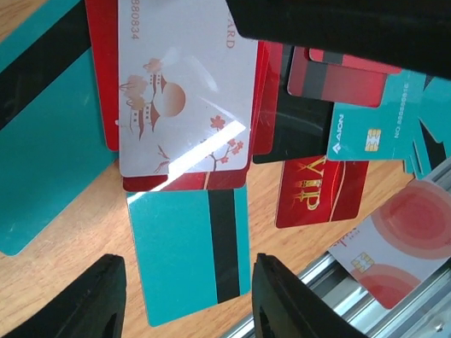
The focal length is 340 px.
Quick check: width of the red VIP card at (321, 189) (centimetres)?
Approximately 3.4 cm.
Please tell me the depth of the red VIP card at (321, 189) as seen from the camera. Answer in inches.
Approximately 6.6 in.
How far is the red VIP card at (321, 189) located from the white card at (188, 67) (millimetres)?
Approximately 94 mm.
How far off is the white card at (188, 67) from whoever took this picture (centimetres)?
Approximately 12.4 cm.
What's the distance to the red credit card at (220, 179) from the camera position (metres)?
Approximately 0.141 m.
